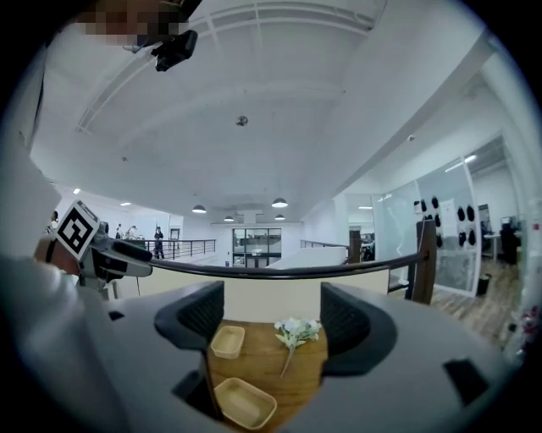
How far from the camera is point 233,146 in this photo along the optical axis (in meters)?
2.96

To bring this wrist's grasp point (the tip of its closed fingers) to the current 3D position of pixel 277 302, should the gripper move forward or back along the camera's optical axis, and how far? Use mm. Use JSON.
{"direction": "forward", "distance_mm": 498}

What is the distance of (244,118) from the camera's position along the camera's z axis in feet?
5.14

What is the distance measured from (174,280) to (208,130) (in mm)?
3057

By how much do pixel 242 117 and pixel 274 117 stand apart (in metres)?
1.02

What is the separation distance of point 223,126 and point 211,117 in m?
0.33

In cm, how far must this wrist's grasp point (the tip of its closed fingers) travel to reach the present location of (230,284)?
64.9

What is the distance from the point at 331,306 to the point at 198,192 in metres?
6.00

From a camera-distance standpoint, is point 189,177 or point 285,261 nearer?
point 285,261

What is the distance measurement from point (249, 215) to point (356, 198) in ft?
15.11

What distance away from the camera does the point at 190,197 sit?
16.312 feet

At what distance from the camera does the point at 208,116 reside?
2.00 m

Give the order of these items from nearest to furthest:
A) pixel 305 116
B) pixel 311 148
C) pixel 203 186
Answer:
pixel 305 116, pixel 311 148, pixel 203 186

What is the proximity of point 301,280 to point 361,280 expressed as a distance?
351mm

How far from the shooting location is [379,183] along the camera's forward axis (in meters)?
3.10

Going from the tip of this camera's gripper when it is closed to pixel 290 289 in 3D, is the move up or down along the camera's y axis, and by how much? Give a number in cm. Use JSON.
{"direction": "down", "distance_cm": 31.6}

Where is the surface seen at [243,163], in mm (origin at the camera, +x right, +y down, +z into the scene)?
(-882, -1700, 3659)

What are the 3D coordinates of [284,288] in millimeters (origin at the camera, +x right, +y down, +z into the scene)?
(66, 365, 617)

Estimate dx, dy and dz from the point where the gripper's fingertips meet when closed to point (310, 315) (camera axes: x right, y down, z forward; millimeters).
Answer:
(213, 468, 474)

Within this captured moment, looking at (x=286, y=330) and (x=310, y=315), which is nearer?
(x=286, y=330)

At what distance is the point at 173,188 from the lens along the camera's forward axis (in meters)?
4.27

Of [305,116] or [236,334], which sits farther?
[305,116]

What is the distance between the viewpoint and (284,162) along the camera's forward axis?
12.208 ft

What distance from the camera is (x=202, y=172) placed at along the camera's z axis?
390.0 cm

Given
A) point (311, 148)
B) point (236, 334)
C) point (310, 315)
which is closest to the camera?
point (236, 334)

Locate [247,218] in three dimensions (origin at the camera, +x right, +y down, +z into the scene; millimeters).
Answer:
(-1200, -26, 6127)

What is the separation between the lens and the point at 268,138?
2781mm
